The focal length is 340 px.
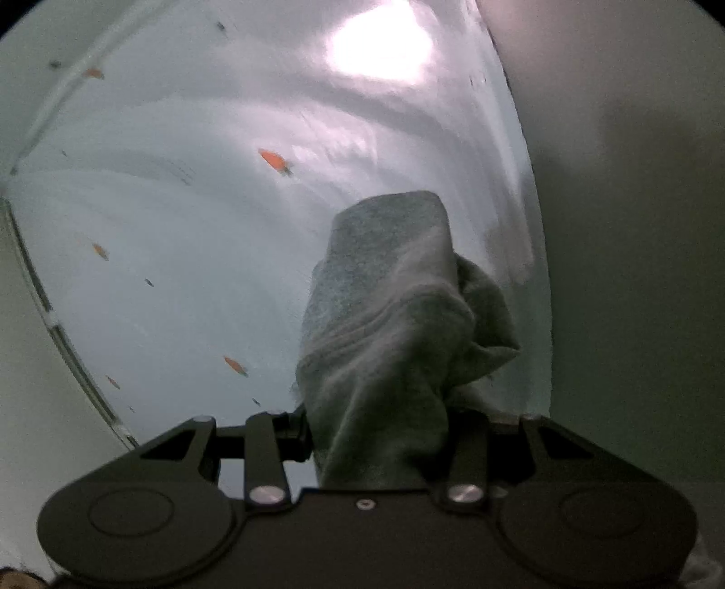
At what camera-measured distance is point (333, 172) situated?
1.766ft

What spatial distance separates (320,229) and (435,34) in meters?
0.405

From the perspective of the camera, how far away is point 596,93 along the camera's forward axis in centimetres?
22.6

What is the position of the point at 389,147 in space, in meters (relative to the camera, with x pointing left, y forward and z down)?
(-0.032, 0.505, -0.266)

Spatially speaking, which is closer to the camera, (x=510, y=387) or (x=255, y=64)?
(x=255, y=64)

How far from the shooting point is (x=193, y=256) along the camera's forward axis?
0.643m

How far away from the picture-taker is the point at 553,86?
30.4 centimetres

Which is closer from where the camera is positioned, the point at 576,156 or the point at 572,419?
the point at 576,156

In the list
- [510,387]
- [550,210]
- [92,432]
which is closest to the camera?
[550,210]

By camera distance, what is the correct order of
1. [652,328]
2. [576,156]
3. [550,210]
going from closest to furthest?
[652,328], [576,156], [550,210]

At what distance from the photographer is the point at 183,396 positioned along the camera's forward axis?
33.58 inches

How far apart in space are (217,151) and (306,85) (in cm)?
20.4

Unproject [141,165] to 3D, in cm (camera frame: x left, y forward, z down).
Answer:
(48.6, 55.2, -30.9)

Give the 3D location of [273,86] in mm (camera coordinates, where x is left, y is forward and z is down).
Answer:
(163, 468, -381)

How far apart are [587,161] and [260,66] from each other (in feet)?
1.722

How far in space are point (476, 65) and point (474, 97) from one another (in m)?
0.060

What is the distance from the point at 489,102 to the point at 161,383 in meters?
1.055

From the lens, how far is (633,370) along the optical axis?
0.306 metres

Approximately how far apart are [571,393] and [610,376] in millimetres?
219

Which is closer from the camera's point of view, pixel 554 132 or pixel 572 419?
pixel 554 132

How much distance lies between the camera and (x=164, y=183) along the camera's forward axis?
1.871 feet

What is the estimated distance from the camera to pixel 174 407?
0.885 m

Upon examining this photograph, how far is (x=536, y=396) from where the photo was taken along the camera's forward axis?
72.1cm
